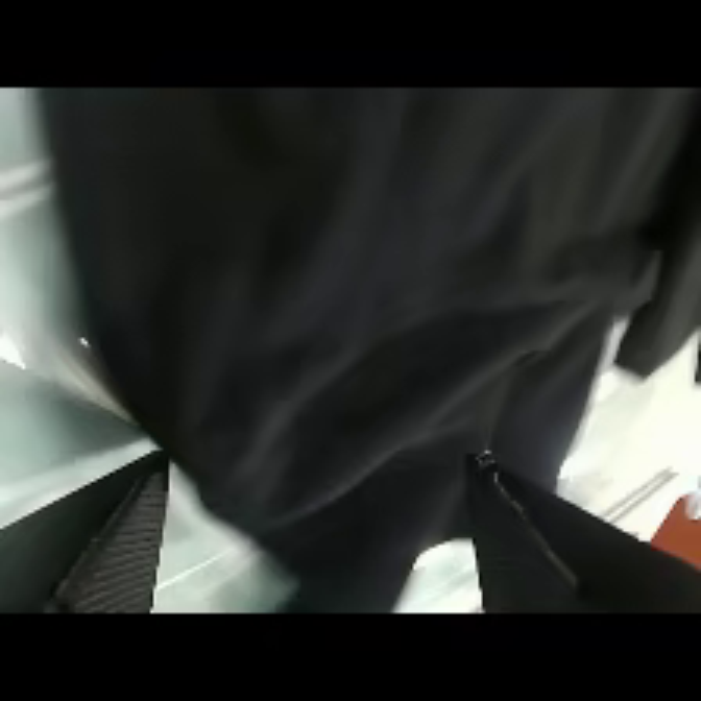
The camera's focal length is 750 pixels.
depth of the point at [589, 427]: 42.4 cm
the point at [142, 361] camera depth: 15.9 cm
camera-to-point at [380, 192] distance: 18.3 cm
